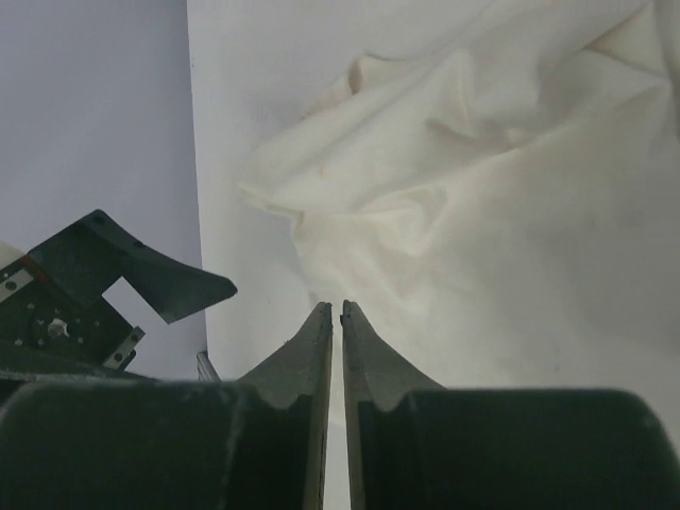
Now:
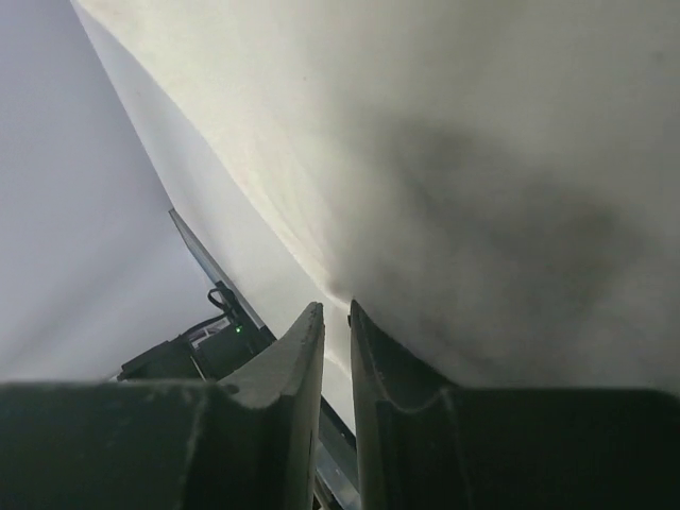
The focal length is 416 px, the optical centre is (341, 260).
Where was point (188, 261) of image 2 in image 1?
hidden
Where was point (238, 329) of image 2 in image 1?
hidden
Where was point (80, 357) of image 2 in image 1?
hidden
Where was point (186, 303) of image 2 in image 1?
hidden
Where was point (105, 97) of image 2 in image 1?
hidden
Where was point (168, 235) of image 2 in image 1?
[187, 371]
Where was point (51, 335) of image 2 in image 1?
hidden
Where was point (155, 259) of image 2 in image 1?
hidden
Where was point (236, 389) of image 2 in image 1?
on the gripper
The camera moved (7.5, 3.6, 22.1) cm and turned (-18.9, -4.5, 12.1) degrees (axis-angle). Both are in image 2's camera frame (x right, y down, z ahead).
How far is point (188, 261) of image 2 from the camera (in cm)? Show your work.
In image 1: hidden, so can't triangulate
Estimated depth ≈ 79.5 cm
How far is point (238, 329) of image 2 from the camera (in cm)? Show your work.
In image 1: hidden, so can't triangulate
Estimated depth ≈ 51.5 cm
